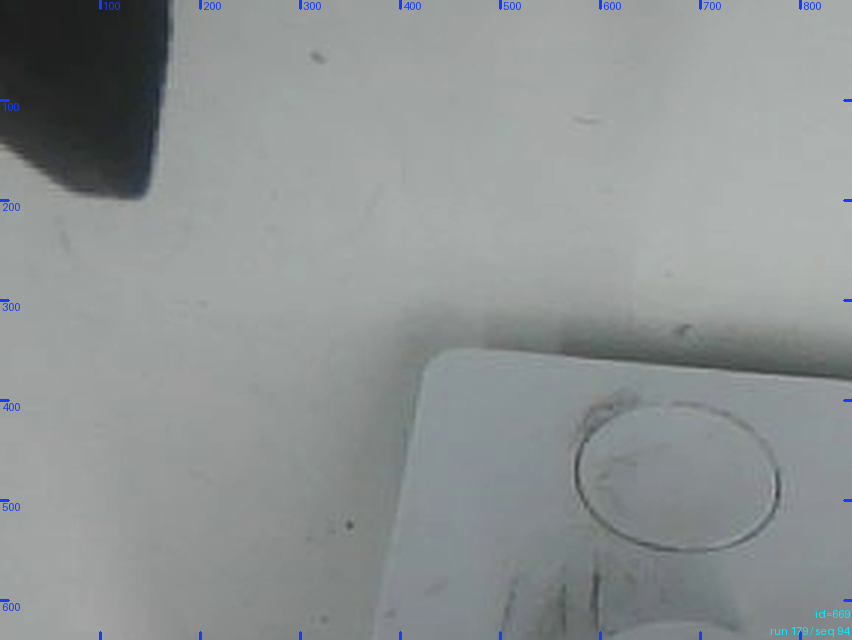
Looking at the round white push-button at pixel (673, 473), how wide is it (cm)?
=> 3.5
